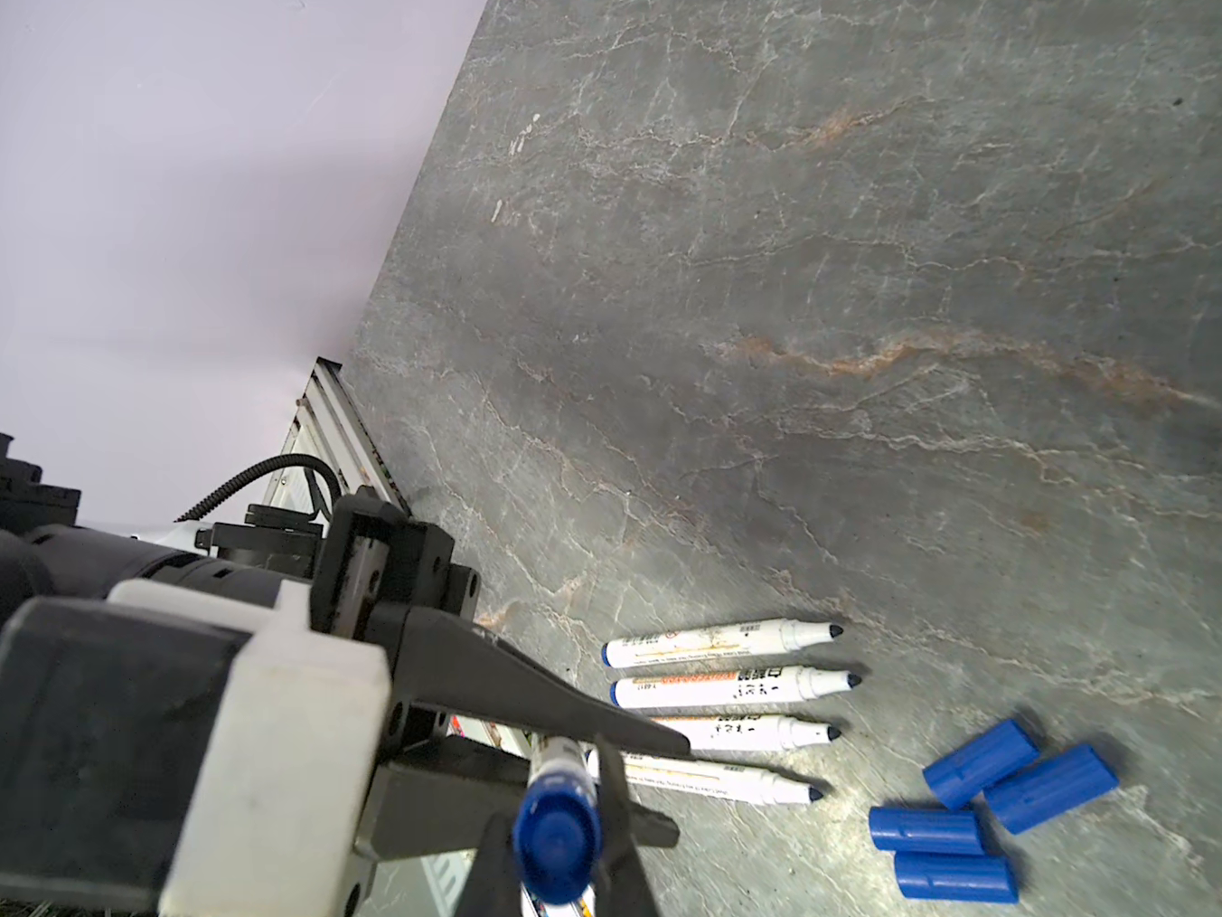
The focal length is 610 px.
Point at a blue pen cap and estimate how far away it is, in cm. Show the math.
Position in the image: (1000, 753)
Edge pixels: (934, 793), (1026, 735)
Apparent span = √((1026 - 934)² + (793 - 735)²) = 109 px
True span ≈ 3.4 cm
Depth = focal length × true span / apparent span = 610 × 3.4 / 109 = 19.0 cm
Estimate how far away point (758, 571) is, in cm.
28.3
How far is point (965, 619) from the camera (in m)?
0.222
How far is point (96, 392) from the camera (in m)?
0.621
